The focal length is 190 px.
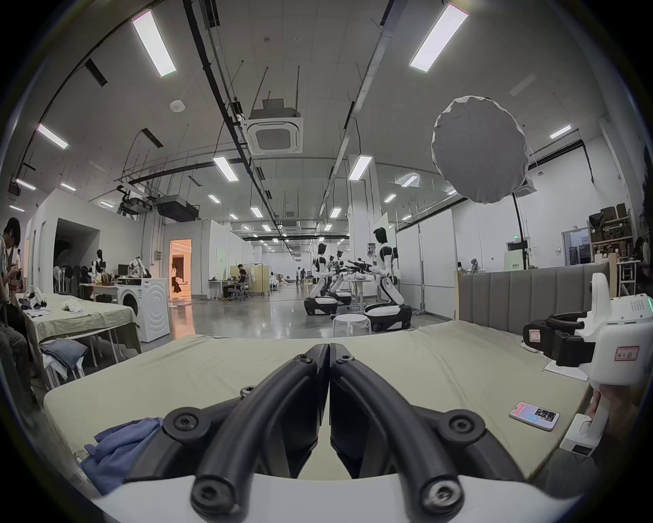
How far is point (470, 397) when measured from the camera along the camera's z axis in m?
0.366

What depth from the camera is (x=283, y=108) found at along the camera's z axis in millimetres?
2545

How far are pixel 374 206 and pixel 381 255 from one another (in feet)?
14.621

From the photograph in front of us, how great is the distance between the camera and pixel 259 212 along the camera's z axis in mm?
7929

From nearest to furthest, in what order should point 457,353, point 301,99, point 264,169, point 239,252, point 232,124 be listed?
1. point 457,353
2. point 232,124
3. point 301,99
4. point 264,169
5. point 239,252

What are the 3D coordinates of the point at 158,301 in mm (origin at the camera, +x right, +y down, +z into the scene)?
(-2329, 550, 1985)

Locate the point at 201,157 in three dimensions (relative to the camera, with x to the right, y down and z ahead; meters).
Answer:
(-4.437, -3.725, 5.284)

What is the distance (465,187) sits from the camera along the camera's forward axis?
47.93 inches

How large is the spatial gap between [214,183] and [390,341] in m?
9.331

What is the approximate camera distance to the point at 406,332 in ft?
3.762

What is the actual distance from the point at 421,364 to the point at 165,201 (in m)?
7.549

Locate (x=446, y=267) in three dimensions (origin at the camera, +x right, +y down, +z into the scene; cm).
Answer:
(196.0, 9.0, 277.3)

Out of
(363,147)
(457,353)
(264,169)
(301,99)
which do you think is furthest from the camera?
(264,169)

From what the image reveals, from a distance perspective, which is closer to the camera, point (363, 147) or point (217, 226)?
point (363, 147)

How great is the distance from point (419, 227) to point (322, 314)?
2.775 meters

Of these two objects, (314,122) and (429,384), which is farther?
(314,122)

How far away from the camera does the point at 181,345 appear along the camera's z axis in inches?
32.48

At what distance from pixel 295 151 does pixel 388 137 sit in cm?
382.1

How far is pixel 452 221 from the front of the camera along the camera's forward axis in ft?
8.449

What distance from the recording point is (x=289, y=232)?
9031 millimetres

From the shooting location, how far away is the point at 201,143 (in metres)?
4.616

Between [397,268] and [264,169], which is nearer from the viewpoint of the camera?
[397,268]

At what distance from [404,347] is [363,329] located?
0.837 meters
